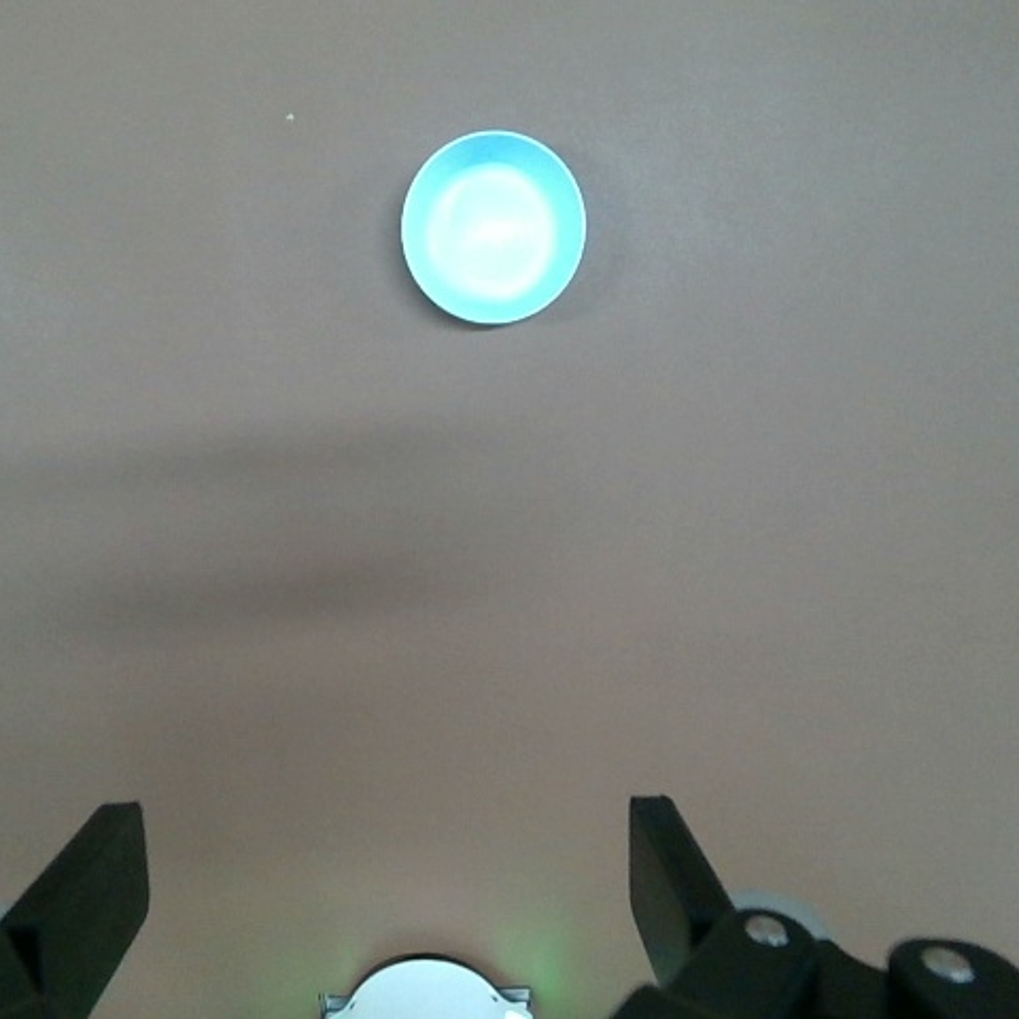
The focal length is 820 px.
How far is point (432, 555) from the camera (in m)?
0.622
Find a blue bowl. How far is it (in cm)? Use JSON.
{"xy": [491, 223], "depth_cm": 56.6}
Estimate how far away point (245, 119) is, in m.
0.554
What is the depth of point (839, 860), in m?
0.675
